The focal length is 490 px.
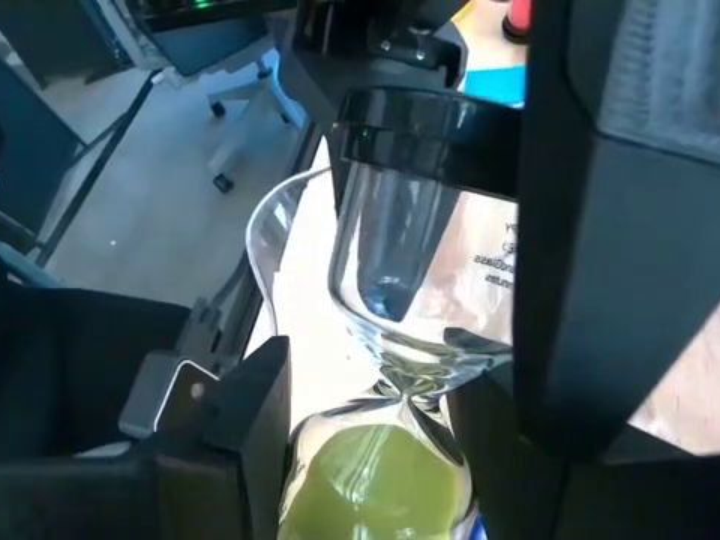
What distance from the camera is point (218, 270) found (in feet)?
4.625

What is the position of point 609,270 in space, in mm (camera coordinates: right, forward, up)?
(26, 53, 0)

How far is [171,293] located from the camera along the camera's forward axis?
4.639ft

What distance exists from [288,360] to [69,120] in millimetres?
2528

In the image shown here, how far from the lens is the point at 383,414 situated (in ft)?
0.266

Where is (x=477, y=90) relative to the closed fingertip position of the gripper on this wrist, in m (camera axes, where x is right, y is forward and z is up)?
(0.079, 0.240, 0.146)

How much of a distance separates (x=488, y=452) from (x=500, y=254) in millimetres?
34

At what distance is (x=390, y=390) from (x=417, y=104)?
46 millimetres

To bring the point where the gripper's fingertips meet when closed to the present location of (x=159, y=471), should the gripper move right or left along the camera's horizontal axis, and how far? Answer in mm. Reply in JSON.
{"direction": "left", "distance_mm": 19}

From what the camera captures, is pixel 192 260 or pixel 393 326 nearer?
pixel 393 326

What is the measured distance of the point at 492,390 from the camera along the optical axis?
0.263ft

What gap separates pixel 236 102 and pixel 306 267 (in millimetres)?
1646

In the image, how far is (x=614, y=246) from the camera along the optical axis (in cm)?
5.2

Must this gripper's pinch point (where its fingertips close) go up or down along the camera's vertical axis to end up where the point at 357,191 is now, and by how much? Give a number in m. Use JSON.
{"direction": "up", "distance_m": 0.031}

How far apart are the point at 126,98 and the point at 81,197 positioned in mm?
567

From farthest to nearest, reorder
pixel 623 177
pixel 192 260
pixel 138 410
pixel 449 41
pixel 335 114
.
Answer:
pixel 192 260 → pixel 138 410 → pixel 449 41 → pixel 335 114 → pixel 623 177

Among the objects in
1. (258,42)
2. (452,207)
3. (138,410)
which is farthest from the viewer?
(258,42)

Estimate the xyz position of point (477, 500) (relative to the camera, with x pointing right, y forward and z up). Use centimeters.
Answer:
(2.1, 8.7, -4.1)

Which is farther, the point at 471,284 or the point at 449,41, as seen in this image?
the point at 449,41

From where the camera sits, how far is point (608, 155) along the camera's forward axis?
48 millimetres

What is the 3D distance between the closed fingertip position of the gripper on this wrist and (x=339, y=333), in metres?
0.190

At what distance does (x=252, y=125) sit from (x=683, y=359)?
161.2cm

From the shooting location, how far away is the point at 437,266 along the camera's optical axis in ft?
0.240

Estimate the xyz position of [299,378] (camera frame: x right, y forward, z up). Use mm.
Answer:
(-37, 289, -65)

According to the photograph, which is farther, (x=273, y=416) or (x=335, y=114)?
(x=335, y=114)

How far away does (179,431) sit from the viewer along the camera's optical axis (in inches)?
2.48

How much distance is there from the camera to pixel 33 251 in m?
1.677
